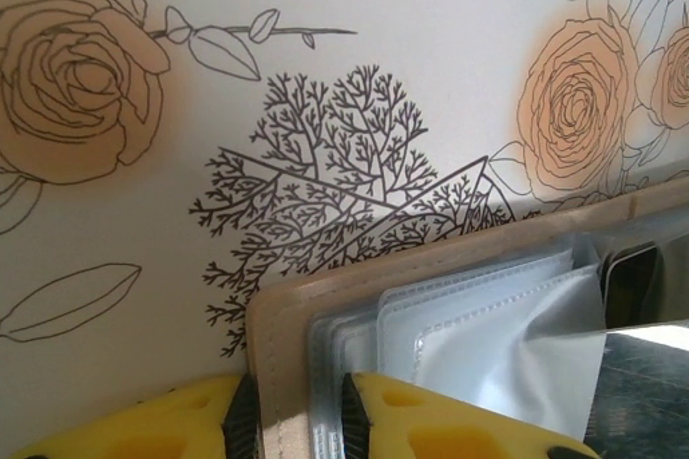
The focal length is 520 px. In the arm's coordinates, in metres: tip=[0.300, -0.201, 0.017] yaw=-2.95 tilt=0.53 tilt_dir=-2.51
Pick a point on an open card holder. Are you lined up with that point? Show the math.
Open card holder: at (272, 365)
Going straight down, the gripper lands at: (296, 396)
Gap right in the image ≈ -0.005 m
Gap up in the image ≈ 0.007 m
Image right, in the arm's axes = (cos(yaw), sin(yaw)) = (cos(-2.95), sin(-2.95)) = (-0.982, -0.190)
Image up, in the arm's axes = (-sin(yaw), cos(yaw)) = (0.190, -0.982)
Move = gap right × image right + gap up × image up = -0.005 × (-0.982, -0.190) + 0.007 × (0.190, -0.982) = (0.006, -0.006) m
Target = tip + move = (0.300, -0.201) + (0.006, -0.006) = (0.306, -0.207) m
Distance to move = √(0.006² + (-0.006)²) = 0.008 m
Lined up (within 0.02 m)? 0.008 < 0.02, so yes
